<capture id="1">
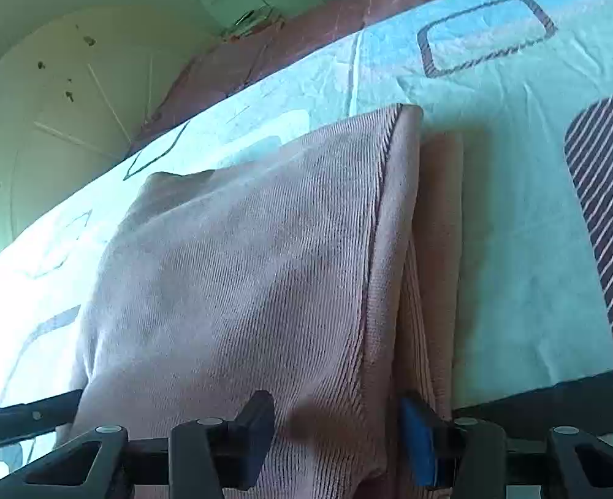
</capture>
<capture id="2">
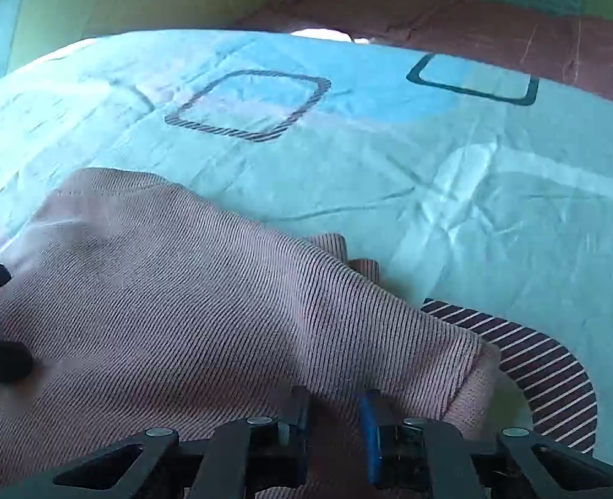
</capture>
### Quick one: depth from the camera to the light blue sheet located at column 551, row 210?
approximately 22.5 cm

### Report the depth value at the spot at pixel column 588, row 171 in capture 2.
approximately 24.6 cm

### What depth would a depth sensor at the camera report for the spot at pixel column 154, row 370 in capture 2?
approximately 13.4 cm

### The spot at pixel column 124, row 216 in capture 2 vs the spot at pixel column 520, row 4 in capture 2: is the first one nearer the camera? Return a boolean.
true

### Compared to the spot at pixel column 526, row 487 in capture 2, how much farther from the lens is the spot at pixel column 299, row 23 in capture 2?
approximately 113.0 cm

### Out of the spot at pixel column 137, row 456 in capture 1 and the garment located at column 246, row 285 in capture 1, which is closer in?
the spot at pixel column 137, row 456 in capture 1

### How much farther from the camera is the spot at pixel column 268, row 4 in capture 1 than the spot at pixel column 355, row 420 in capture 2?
212.4 cm

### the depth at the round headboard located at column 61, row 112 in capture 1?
approximately 134.4 cm

